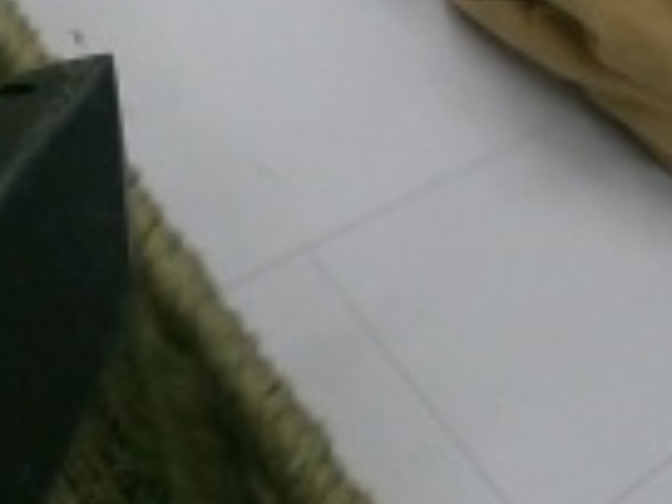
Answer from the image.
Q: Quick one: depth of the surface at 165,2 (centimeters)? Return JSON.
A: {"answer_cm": 31.2}
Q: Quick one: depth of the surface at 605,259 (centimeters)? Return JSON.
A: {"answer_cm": 27.2}
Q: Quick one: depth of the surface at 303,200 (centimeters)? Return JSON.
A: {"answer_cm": 27.5}
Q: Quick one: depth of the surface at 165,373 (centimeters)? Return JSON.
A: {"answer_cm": 13.4}
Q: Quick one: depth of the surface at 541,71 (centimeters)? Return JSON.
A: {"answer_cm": 31.0}
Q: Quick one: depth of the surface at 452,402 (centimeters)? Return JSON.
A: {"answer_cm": 24.5}
